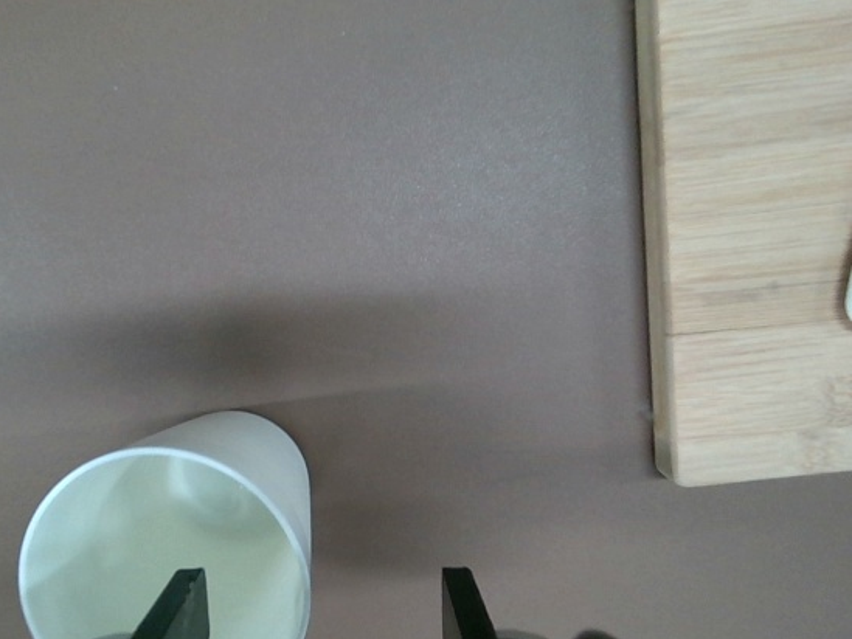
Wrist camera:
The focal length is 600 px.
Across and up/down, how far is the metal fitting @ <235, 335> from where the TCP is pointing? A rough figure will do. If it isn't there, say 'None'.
None
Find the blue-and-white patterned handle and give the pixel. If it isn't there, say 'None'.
None
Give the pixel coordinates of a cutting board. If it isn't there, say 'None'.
<753, 231>
